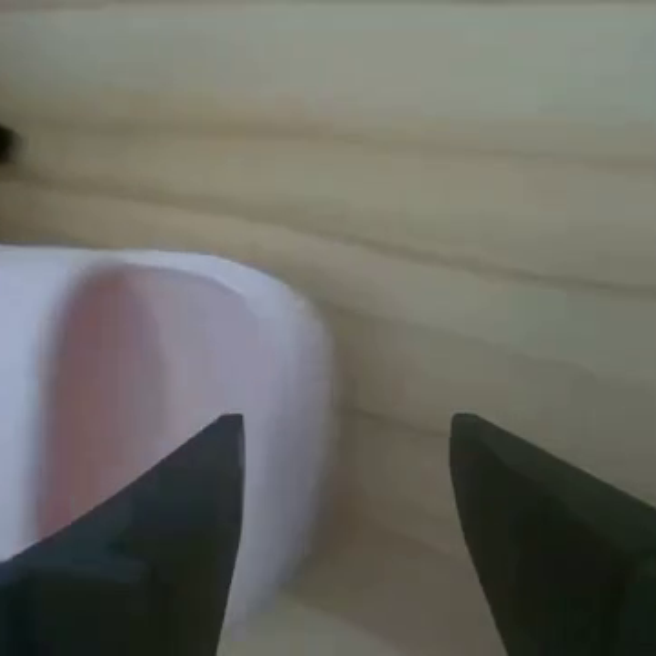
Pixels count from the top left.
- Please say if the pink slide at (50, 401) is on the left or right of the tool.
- My answer: left.
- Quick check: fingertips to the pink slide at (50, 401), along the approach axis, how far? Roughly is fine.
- Roughly 2 cm ahead of the tips.
